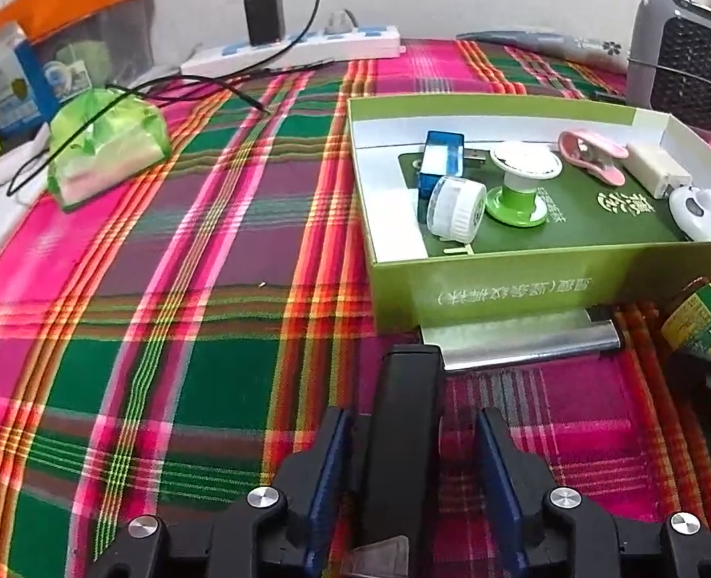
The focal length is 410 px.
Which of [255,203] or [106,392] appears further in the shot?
[255,203]

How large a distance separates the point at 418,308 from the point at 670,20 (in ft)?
1.08

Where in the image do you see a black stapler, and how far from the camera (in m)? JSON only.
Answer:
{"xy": [402, 448], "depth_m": 0.097}

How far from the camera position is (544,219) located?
0.597ft

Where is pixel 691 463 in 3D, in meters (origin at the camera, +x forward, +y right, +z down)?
(0.098, 0.116, 0.060)

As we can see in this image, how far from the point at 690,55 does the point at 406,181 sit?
284mm

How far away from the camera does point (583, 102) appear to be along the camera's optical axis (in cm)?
22.1

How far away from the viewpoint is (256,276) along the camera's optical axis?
0.580 feet

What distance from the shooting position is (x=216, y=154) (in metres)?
0.26

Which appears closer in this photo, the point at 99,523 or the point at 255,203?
the point at 99,523

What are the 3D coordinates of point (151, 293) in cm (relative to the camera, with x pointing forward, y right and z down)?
(17.8, -9.7, 0.1)

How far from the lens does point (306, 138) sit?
262mm

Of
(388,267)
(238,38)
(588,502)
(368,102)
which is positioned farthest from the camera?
(238,38)

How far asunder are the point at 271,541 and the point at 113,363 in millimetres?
123

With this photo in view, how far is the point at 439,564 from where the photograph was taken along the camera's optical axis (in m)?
0.09

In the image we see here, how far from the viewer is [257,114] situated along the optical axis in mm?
307

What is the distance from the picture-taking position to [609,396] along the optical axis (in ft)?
0.40

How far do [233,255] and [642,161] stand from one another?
0.793 ft

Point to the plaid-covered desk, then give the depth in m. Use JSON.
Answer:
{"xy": [145, 362], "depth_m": 0.152}
